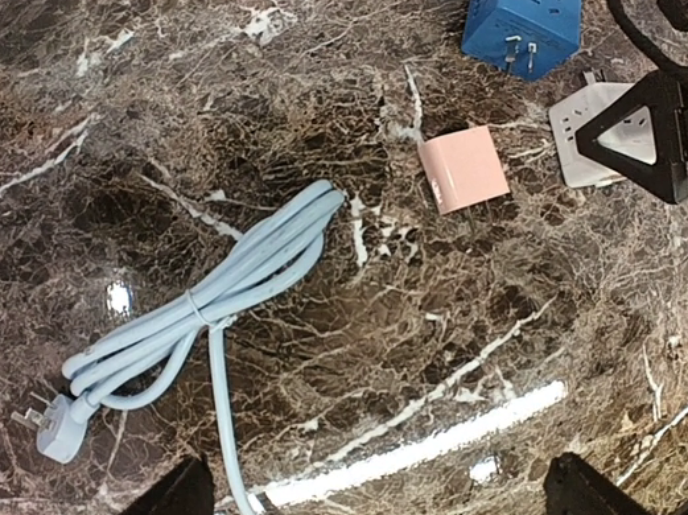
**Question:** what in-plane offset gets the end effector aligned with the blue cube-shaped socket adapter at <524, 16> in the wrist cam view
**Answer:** 8.3 centimeters right and 11.5 centimeters up.

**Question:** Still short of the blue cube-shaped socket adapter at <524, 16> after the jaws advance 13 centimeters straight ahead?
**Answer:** Yes.

